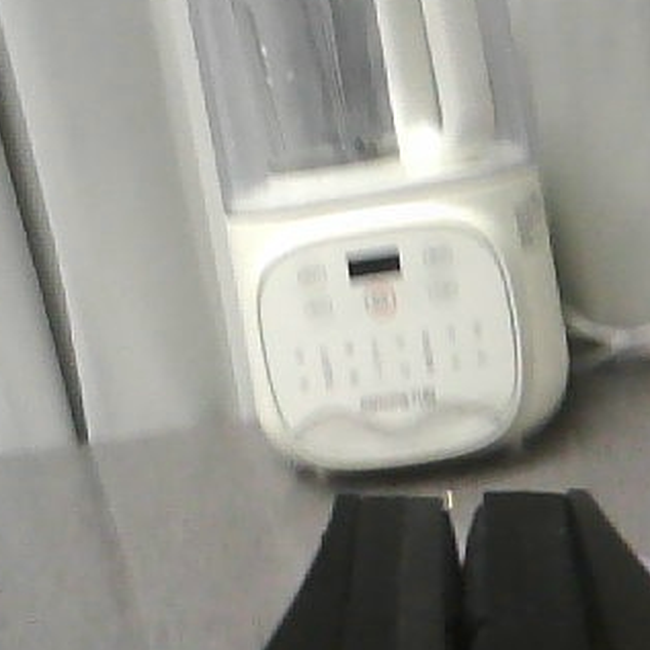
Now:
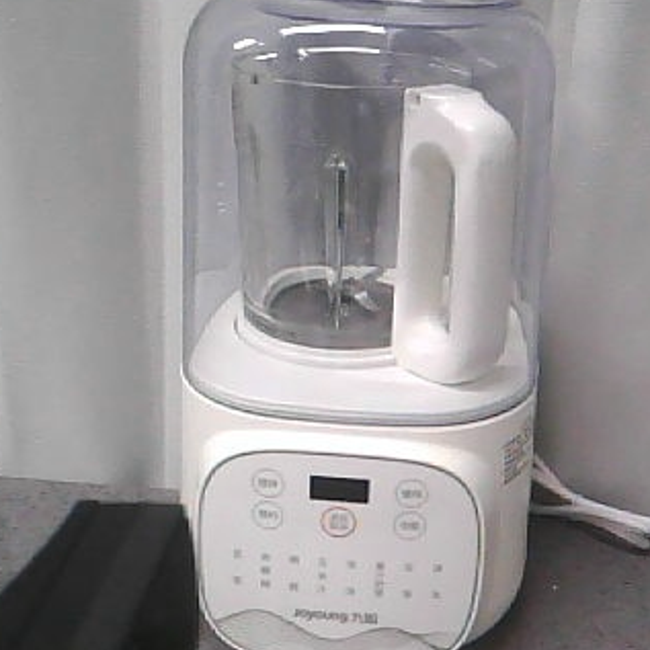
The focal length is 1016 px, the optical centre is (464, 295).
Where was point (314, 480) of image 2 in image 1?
[351, 264]
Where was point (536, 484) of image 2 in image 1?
[576, 334]
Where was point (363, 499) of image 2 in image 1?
[397, 272]
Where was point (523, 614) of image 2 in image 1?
[579, 415]
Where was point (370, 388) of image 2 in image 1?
[385, 187]
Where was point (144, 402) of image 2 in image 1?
[210, 340]
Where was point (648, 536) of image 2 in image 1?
out of view
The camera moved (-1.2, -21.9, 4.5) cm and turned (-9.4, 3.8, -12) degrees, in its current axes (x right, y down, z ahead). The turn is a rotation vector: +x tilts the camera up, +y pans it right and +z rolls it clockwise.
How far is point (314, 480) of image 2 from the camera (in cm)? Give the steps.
Same point in image 1: (351, 264)
Lens distortion: small
Without the rotation = (351, 264) rotated by (9.4, -3.8, 12) degrees = (306, 64)
Shift in y = 64 − 480 = -416 px
Pixels from centre = 64 − 295 = -231 px
Depth = (focal length × move down − pixels from centre × move ahead) / shift = (1016 × (-21.9) − (-231) × 4.5) / (-416) = (-22250.4 − (-1039.5)) / (-416) = -21210.9 / (-416) = 51.0 cm
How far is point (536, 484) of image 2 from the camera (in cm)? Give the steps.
Same point in image 1: (576, 334)
Lens distortion: small
Without the rotation = (576, 334) rotated by (9.4, -3.8, 12) degrees = (516, 184)
Shift in y = 184 − 484 = -300 px
Pixels from centre = 184 − 295 = -111 px
Depth = (focal length × move down − pixels from centre × move ahead) / shift = (1016 × (-21.9) − (-111) × 4.5) / (-300) = (-22250.4 − (-499.5)) / (-300) = -21750.9 / (-300) = 72.5 cm
